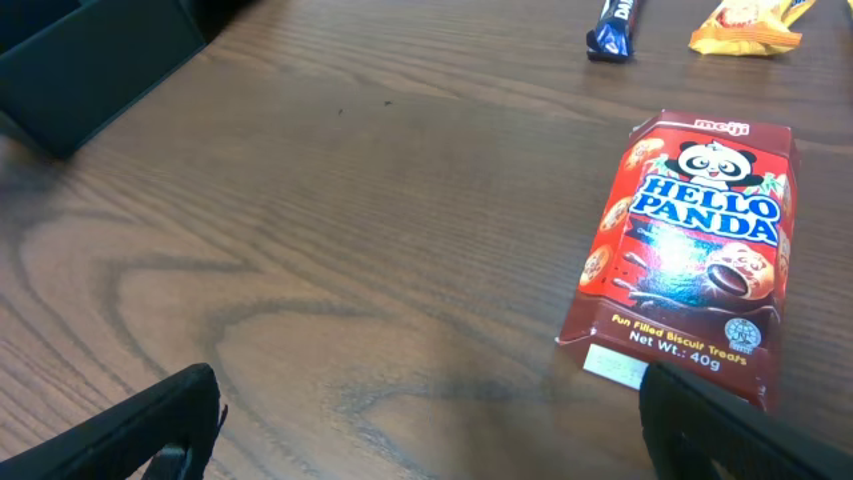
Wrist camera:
In an upside-down mirrored copy of this picture, flipped only top to bottom, which half holds the yellow snack pack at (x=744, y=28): right or left?
=> Right
Which half of the photo would you search to find the yellow snack pack, left or right?
=> Right
If only the left half of the picture were blacked out, would the Hello Panda box at (x=680, y=300) be mostly blacked out too?
=> No
